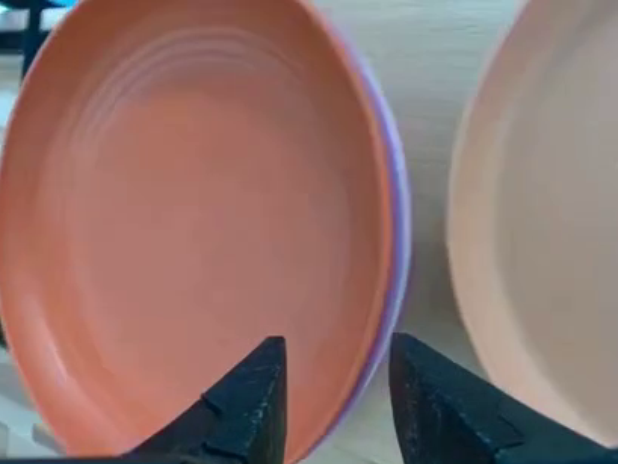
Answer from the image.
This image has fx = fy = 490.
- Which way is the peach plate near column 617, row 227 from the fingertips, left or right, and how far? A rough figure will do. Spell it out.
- right nine centimetres
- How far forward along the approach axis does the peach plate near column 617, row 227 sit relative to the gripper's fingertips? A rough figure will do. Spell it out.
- four centimetres
